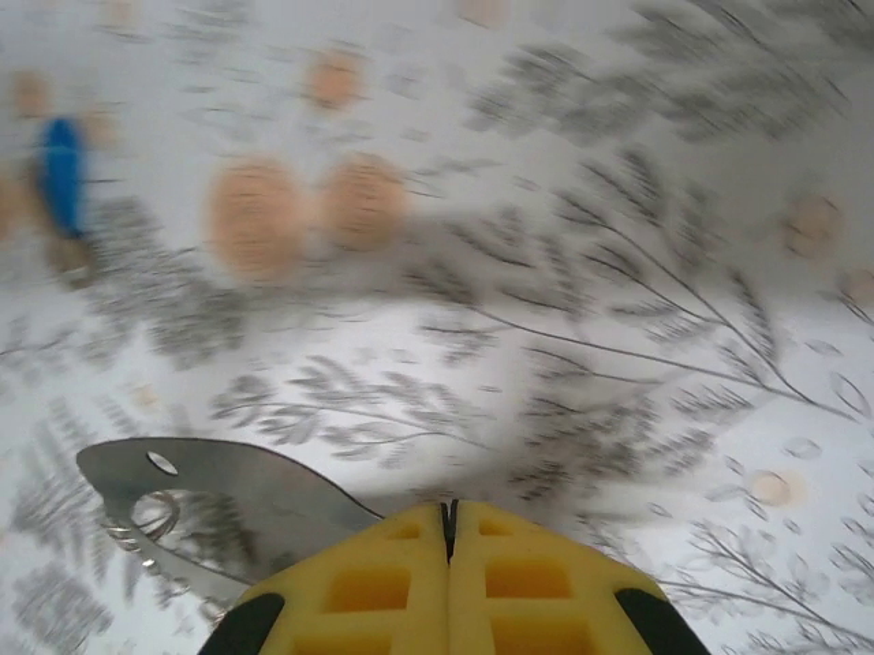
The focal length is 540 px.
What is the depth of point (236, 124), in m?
0.176
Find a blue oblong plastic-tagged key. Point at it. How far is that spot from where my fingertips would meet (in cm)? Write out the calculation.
Where the fingertips would meet: at (447, 530), depth ≈ 9.3 cm
Blue oblong plastic-tagged key: at (62, 142), depth ≈ 20.5 cm
Forward = object depth - fingertip depth = 20.5 - 9.3 = 11.2 cm
Right of the fingertips ≈ -14.8 cm
Down from the fingertips ≈ -10.7 cm
Distance = √(forward² + right² + down²) = √(11.2² + (-14.8)² + (-10.7)²) = 21.4 cm
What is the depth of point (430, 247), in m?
0.159
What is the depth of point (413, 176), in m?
0.157
